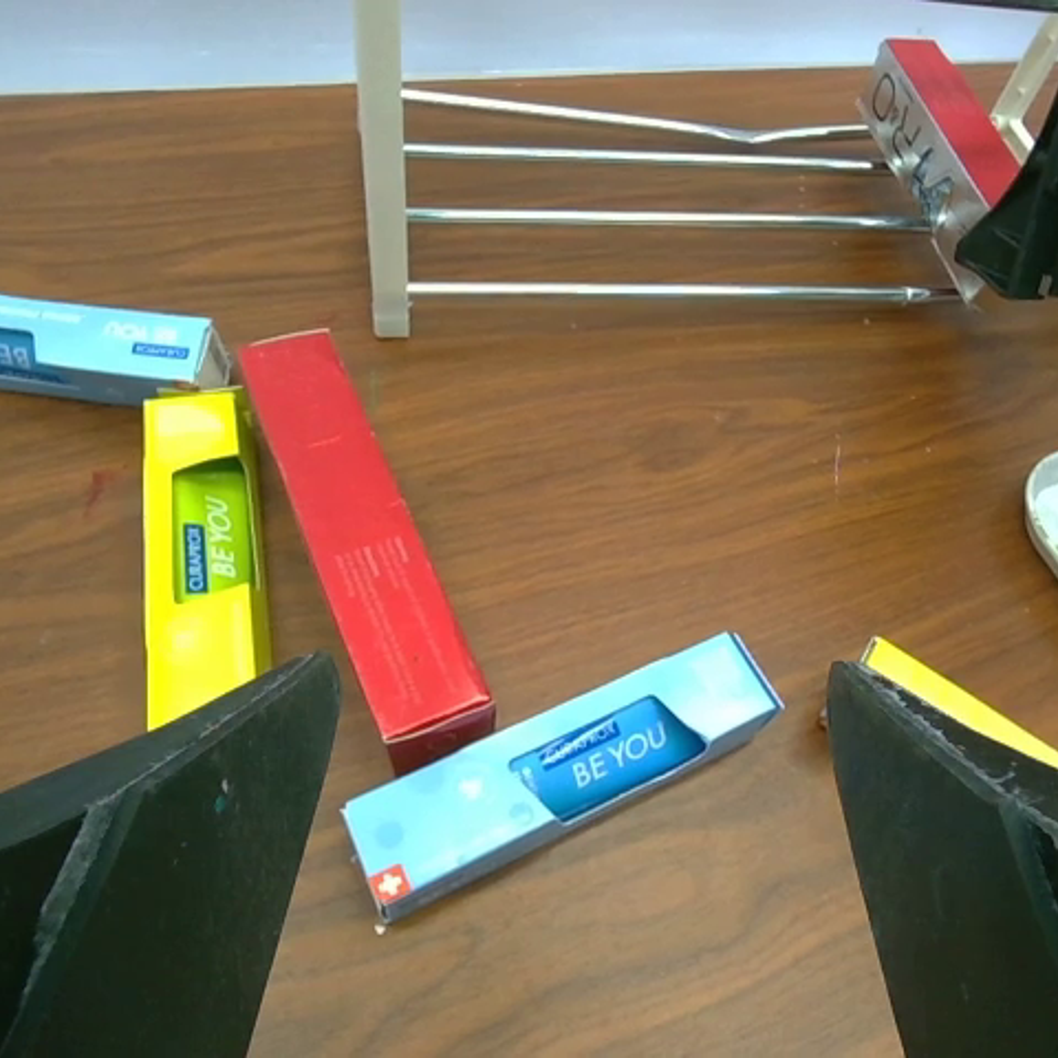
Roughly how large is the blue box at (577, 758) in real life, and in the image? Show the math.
Real span ≈ 16.0 cm
Edges: (362, 867), (756, 669)
Apparent span = √((756 − 362)² + (867 − 669)²) = 441 px
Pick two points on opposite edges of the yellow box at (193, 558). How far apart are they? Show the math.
Real span ≈ 4.2 cm
Edges: (146, 560), (260, 556)
Apparent span = √((260 − 146)² + (560 − 556)²) = 114 px
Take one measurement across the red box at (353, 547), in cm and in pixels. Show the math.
Real span ≈ 3.9 cm
Edges: (313, 565), (413, 523)
Apparent span = √((413 − 313)² + (565 − 523)²) = 108 px
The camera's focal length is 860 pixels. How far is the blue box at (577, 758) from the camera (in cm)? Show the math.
Distance = focal length × real span / apparent span = 860 × 16.0 / 441 = 31.2 cm
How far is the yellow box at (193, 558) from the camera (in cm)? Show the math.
Distance = focal length × real span / apparent span = 860 × 4.2 / 114 = 31.7 cm
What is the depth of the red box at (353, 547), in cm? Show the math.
Distance = focal length × real span / apparent span = 860 × 3.9 / 108 = 31.1 cm
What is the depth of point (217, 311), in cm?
43.4
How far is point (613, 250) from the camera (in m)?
0.512
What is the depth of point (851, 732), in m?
0.132
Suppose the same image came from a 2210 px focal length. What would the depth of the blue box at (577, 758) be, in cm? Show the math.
Distance = focal length × real span / apparent span = 2210 × 16.0 / 441 = 80.2 cm
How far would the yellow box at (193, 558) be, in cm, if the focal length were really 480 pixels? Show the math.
Distance = focal length × real span / apparent span = 480 × 4.2 / 114 = 17.7 cm
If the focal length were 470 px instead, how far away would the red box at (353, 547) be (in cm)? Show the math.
Distance = focal length × real span / apparent span = 470 × 3.9 / 108 = 17.0 cm
